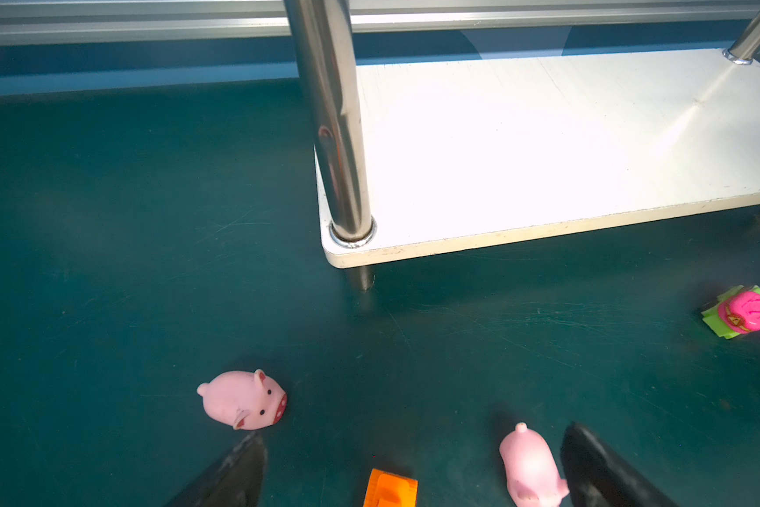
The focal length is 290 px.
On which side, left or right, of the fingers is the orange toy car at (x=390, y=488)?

Left

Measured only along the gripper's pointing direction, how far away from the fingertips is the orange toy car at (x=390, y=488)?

3.8cm

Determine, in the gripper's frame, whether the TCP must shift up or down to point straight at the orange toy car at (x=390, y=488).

Down

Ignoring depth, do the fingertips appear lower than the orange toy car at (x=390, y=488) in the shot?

No

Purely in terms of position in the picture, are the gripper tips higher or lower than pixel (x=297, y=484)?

Higher

